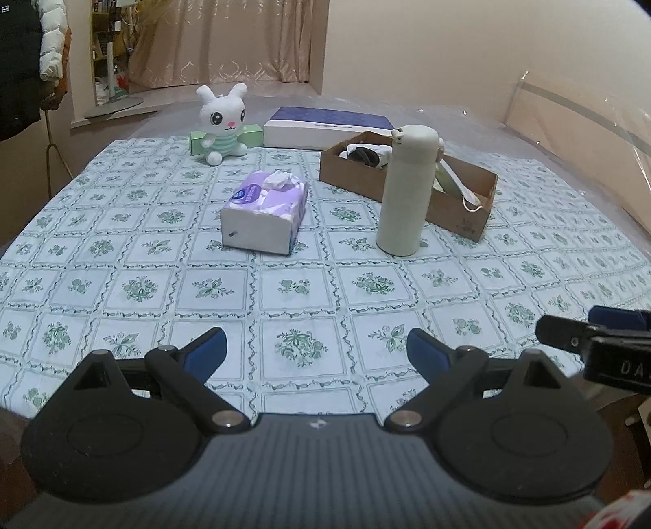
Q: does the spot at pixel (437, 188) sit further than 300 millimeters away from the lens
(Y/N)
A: Y
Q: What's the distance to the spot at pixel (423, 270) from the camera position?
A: 405 millimeters or so.
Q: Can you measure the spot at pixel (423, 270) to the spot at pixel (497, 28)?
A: Roughly 1784 millimeters in a straight line.
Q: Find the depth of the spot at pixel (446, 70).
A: Looks like 1336 millimeters.
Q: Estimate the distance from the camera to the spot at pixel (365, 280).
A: Looks like 384 millimeters.
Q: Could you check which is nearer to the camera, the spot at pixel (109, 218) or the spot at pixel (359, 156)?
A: The spot at pixel (109, 218) is the nearer one.
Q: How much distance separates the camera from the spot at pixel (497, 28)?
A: It's about 1143 millimeters away.
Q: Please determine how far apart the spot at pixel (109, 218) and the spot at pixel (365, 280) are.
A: 443 millimeters or so.
